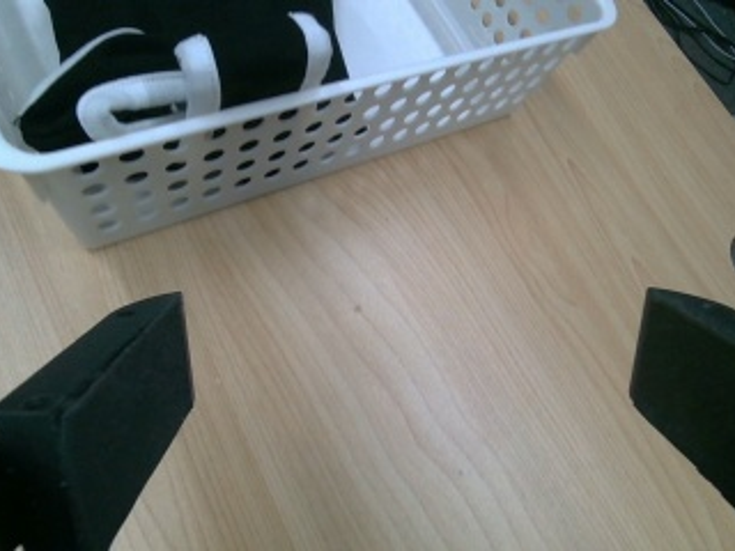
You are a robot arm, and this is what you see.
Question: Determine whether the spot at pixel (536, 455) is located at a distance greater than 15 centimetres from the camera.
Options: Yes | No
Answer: Yes

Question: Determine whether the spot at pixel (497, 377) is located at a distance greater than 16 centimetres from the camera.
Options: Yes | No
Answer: Yes

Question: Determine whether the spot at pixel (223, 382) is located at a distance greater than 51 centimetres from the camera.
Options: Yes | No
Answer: No

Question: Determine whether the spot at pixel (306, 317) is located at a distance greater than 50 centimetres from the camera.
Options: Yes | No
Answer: No

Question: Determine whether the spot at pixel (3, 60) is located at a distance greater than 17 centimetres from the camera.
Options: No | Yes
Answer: Yes

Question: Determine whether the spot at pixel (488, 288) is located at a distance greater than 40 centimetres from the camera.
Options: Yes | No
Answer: No

